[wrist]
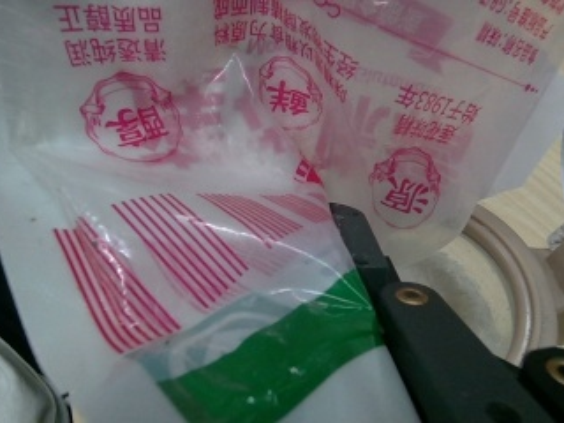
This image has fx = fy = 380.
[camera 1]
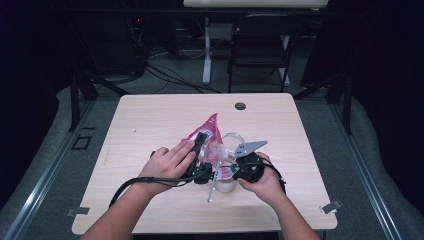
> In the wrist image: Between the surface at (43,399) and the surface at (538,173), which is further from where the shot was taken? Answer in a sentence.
The surface at (43,399) lies farther out.
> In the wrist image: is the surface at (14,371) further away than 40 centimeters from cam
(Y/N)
N
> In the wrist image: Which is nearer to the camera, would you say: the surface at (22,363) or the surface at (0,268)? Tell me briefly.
The surface at (22,363), I think.
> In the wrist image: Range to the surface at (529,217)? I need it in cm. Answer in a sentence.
I'd say 22.2 centimeters.
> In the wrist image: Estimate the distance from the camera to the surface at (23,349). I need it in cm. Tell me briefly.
30.4 centimeters, roughly.
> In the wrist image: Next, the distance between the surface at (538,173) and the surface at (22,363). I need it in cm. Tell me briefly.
Just about 38.4 centimeters.
